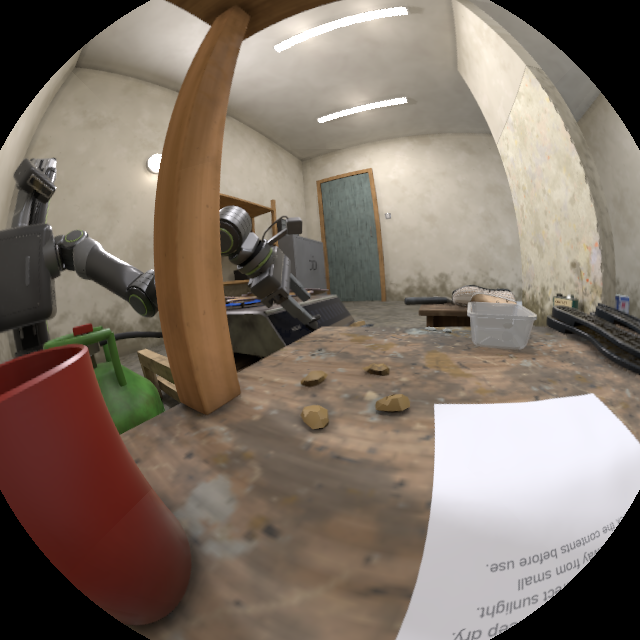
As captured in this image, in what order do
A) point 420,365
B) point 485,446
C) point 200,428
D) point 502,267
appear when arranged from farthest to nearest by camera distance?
point 502,267 > point 420,365 > point 200,428 > point 485,446

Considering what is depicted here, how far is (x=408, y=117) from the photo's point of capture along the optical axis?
186.1cm

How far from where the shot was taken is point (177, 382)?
5.51 inches

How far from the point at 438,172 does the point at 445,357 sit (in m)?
3.373

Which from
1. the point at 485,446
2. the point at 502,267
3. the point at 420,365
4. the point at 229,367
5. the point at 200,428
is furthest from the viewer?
the point at 502,267

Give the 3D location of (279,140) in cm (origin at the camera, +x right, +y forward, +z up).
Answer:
(-60.6, 245.2, 268.5)

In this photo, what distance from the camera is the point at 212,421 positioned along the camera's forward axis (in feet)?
0.412

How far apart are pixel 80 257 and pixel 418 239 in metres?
3.237

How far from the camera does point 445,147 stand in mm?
2114

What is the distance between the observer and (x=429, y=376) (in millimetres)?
166

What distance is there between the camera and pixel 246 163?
2.094 meters

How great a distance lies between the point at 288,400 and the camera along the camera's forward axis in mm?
154

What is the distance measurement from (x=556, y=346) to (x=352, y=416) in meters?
0.279

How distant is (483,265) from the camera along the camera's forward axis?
7.587 ft

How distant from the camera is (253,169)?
2.214m

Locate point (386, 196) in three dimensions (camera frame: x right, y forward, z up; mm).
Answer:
(969, 2731, 1800)

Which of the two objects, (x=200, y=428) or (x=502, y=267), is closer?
(x=200, y=428)

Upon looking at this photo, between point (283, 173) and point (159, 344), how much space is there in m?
2.863

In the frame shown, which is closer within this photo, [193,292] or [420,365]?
[193,292]

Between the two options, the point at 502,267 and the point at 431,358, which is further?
the point at 502,267

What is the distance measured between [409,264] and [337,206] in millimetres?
1418

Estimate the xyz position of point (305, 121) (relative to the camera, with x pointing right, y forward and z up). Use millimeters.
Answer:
(-194, 2058, 2650)

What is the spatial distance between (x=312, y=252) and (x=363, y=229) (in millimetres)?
923
